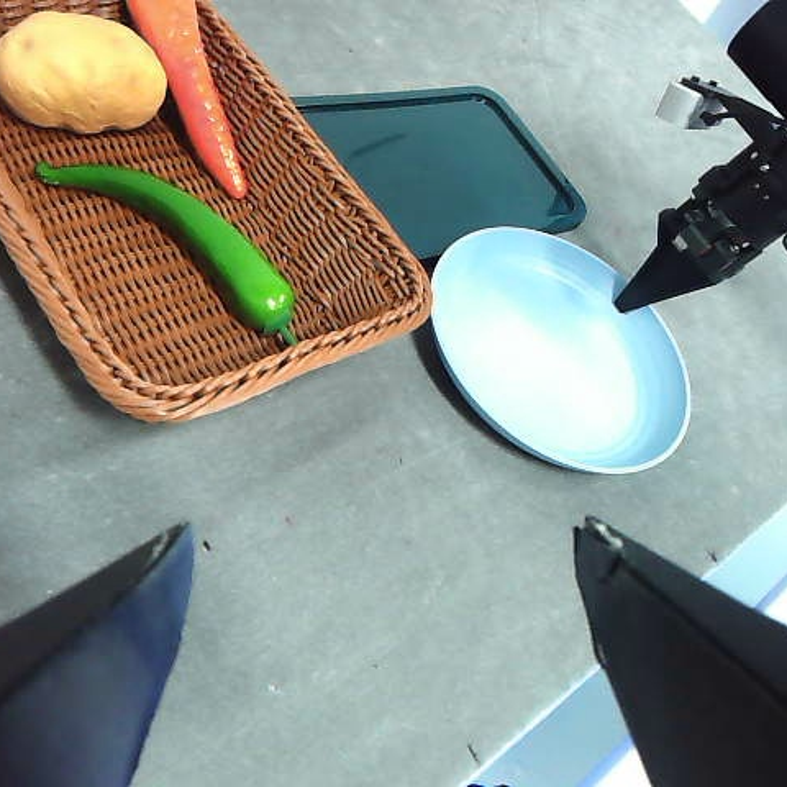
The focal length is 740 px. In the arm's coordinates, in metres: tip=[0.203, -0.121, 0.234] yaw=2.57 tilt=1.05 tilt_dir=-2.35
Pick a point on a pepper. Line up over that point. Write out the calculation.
Pepper: pixel (187, 233)
Where the gripper would land: (199, 784)
Gap right in the picture ~ -0.053 m
Gap up in the picture ~ 0.260 m
Picture right, in the arm's axes = (cos(yaw), sin(yaw)) = (cos(2.57), sin(2.57)) = (-0.841, 0.541)
Picture up, in the arm's axes = (-sin(yaw), cos(yaw)) = (-0.541, -0.841)
Move = gap right * picture right + gap up * picture up = -0.053 * (-0.841, 0.541) + 0.260 * (-0.541, -0.841) = (-0.096, -0.247) m
New position = tip + move = (0.203, -0.121) + (-0.096, -0.247) = (0.107, -0.368) m
Length of the move = sqrt((-0.096)**2 + (-0.247)**2) = 0.265 m
Lined up before the move (within 0.02 m)? 0.265 >= 0.02, so no
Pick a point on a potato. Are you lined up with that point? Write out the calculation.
Potato: pixel (77, 71)
Where the gripper would land: (199, 784)
Gap right in the picture ~ -0.126 m
Gap up in the picture ~ 0.327 m
Picture right, in the arm's axes = (cos(yaw), sin(yaw)) = (cos(2.57), sin(2.57)) = (-0.841, 0.541)
Picture up, in the arm's axes = (-sin(yaw), cos(yaw)) = (-0.541, -0.841)
Move = gap right * picture right + gap up * picture up = -0.126 * (-0.841, 0.541) + 0.327 * (-0.541, -0.841) = (-0.071, -0.343) m
New position = tip + move = (0.203, -0.121) + (-0.071, -0.343) = (0.132, -0.464) m
Length of the move = sqrt((-0.071)**2 + (-0.343)**2) = 0.350 m
Lined up (within 0.02 m)? 0.350 >= 0.02, so no
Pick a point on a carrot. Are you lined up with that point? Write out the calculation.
Carrot: pixel (192, 84)
Where the gripper would land: (199, 784)
Gap right in the picture ~ -0.070 m
Gap up in the picture ~ 0.362 m
Picture right, in the arm's axes = (cos(yaw), sin(yaw)) = (cos(2.57), sin(2.57)) = (-0.841, 0.541)
Picture up, in the arm's axes = (-sin(yaw), cos(yaw)) = (-0.541, -0.841)
Move = gap right * picture right + gap up * picture up = -0.070 * (-0.841, 0.541) + 0.362 * (-0.541, -0.841) = (-0.137, -0.342) m
New position = tip + move = (0.203, -0.121) + (-0.137, -0.342) = (0.066, -0.463) m
Length of the move = sqrt((-0.137)**2 + (-0.342)**2) = 0.368 m
Lined up (within 0.02 m)? 0.368 >= 0.02, so no
